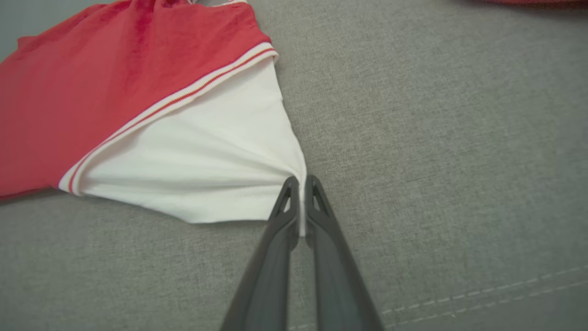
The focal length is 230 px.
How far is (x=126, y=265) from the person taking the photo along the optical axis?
0.125 m

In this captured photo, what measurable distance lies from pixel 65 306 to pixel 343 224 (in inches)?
6.62

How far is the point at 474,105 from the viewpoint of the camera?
0.119 metres

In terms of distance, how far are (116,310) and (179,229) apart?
0.181 ft

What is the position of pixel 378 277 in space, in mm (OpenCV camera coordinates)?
(38, 50, 100)

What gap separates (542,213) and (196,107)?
18.6 centimetres

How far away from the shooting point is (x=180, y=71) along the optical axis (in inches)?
6.31

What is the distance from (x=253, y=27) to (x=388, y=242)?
170mm

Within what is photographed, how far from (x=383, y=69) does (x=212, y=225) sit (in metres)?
0.137

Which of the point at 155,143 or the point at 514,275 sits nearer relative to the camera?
the point at 514,275

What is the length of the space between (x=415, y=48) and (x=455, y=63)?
0.025m

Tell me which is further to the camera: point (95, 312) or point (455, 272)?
point (95, 312)

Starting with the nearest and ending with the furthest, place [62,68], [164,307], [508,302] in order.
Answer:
1. [508,302]
2. [164,307]
3. [62,68]

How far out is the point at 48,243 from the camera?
14.1 centimetres

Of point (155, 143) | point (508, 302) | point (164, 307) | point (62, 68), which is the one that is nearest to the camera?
point (508, 302)

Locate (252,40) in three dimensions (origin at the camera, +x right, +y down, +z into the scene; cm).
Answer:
(-2.9, -8.9, 16.1)

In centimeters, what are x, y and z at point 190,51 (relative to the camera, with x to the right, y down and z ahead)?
(-7.7, -8.5, 16.7)

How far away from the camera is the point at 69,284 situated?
129 mm

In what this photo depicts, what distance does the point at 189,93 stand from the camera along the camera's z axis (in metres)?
0.146

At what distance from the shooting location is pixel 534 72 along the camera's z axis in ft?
0.396

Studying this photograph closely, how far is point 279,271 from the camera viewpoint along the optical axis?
6.4 centimetres

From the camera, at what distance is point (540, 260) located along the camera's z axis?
0.089 m

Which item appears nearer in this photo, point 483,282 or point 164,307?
point 483,282
